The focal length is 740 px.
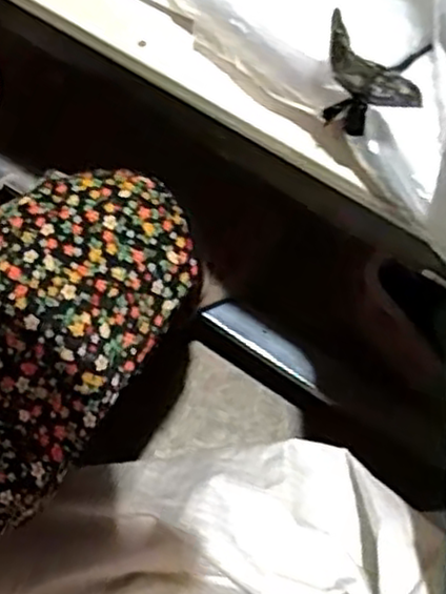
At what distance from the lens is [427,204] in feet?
1.65

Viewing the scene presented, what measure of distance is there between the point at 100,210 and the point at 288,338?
0.53 meters

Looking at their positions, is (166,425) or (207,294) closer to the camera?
(207,294)

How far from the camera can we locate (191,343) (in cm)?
111.2

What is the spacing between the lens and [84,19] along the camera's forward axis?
0.56m

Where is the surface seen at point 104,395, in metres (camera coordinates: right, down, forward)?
(-0.082, 0.067, 0.505)

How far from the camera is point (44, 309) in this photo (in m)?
0.48

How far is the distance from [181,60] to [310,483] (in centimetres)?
33.5

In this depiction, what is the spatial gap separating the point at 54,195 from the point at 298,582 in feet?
1.04

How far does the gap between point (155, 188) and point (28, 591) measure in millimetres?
306

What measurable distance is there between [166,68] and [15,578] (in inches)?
15.66

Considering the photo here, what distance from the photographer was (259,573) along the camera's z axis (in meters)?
0.54

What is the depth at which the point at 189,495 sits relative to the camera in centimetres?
55.8

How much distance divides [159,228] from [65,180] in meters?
0.08

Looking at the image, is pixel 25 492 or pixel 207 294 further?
pixel 207 294

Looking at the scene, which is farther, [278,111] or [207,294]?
[207,294]

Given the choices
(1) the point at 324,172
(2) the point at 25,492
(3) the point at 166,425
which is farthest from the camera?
(3) the point at 166,425

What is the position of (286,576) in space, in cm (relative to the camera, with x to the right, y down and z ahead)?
(4.0, 18.9, 53.6)

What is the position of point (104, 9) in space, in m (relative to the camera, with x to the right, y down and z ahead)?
(-0.094, -0.230, 0.568)

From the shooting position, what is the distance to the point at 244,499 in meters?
0.56

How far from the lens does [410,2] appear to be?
1.679 feet

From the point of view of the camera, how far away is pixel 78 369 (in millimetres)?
490

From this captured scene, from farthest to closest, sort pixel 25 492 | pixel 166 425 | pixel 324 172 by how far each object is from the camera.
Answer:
pixel 166 425 → pixel 324 172 → pixel 25 492
